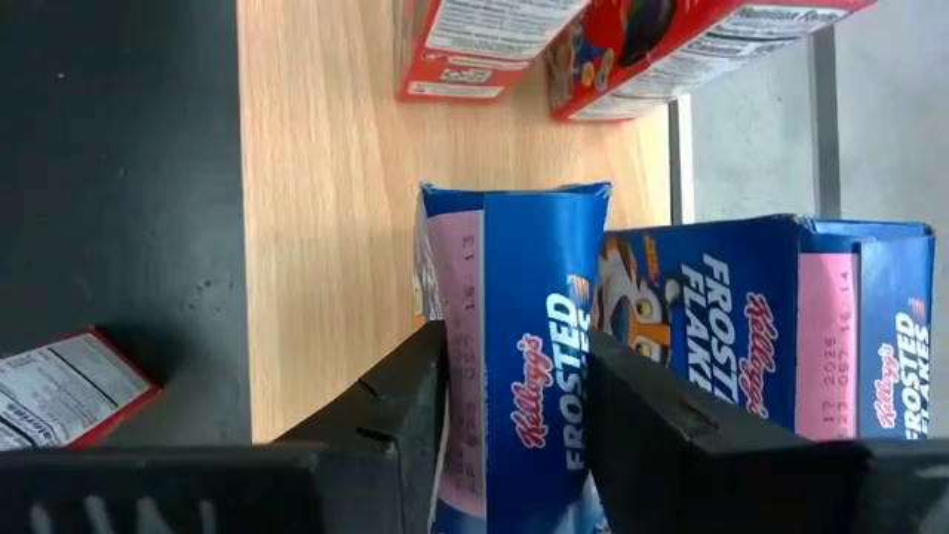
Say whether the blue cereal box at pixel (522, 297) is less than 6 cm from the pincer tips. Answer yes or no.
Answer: Yes
